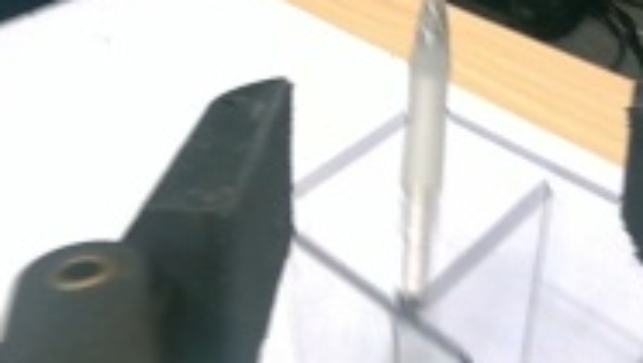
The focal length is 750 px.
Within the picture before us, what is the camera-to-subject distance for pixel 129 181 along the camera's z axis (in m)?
0.350

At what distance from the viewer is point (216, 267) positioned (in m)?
0.072

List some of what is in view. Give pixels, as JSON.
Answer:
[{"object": "pale pen-like stick", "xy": [423, 133]}]

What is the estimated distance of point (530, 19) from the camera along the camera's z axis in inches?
58.98

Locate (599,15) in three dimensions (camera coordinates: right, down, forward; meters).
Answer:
(0.663, -0.393, 1.705)

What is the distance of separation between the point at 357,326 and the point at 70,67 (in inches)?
12.17

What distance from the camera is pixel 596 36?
5.372 feet

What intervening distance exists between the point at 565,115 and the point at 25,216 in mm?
270

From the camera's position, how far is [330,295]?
6.83 inches

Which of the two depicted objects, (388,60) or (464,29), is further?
(464,29)

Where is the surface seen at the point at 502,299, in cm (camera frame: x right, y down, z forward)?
(5.0, 3.2, 20.5)

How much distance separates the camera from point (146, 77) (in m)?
0.414

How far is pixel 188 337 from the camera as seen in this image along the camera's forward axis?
76mm

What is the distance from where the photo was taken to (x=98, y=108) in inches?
15.53

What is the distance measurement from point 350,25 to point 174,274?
426mm

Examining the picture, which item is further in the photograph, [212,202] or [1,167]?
[1,167]

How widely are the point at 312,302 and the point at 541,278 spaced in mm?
69

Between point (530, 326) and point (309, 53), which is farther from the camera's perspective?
point (309, 53)
